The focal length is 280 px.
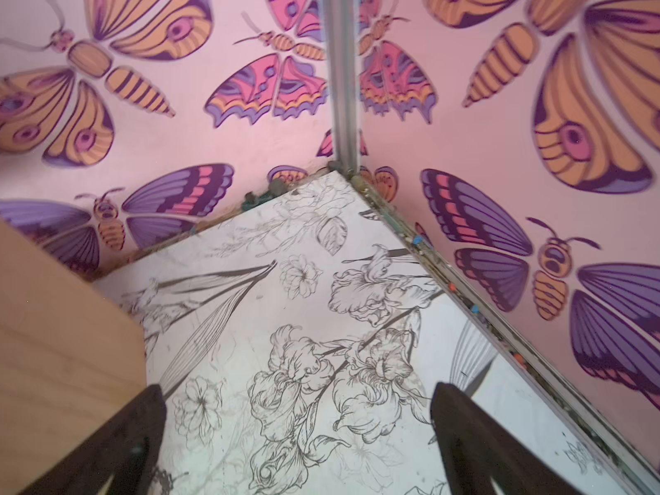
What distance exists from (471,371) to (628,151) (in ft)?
0.64

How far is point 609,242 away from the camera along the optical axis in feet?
0.74

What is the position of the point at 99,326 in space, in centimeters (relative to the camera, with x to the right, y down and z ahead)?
(-23.3, 7.4, 25.7)

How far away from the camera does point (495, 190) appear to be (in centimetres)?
29.0

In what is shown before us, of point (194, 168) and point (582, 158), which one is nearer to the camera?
point (582, 158)

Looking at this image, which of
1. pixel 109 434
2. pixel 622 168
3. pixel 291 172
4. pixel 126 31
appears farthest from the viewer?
pixel 291 172

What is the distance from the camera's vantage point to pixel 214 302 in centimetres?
35.3

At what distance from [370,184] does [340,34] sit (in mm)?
220

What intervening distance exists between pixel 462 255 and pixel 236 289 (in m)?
0.30

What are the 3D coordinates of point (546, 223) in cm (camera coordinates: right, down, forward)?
(18.4, -2.0, 25.9)

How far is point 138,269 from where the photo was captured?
1.303ft

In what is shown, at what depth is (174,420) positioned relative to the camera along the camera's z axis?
0.27 meters

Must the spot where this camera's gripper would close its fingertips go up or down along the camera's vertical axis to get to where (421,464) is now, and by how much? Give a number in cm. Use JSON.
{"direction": "down", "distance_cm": 12.0}

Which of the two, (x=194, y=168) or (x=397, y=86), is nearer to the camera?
(x=397, y=86)

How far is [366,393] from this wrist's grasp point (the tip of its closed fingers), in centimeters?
20.6

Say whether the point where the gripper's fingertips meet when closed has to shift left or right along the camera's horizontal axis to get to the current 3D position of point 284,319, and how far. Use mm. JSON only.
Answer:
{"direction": "left", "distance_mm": 46}

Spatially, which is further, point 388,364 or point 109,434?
point 388,364

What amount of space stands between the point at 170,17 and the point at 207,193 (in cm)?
21.9

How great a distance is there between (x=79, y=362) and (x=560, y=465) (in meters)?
0.40

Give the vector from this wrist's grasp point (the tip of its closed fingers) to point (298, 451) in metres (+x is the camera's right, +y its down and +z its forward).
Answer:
(-0.020, 0.124, 0.159)

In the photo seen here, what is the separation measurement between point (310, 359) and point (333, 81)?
371 mm

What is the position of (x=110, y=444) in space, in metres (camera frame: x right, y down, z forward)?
(-0.055, 0.046, 0.065)

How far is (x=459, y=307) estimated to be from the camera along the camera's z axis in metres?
0.32

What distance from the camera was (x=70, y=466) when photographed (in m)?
0.06

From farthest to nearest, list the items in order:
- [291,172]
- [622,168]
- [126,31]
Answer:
[291,172], [126,31], [622,168]

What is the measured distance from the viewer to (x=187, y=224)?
0.46 meters

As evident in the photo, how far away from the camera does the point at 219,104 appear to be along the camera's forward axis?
1.222 feet
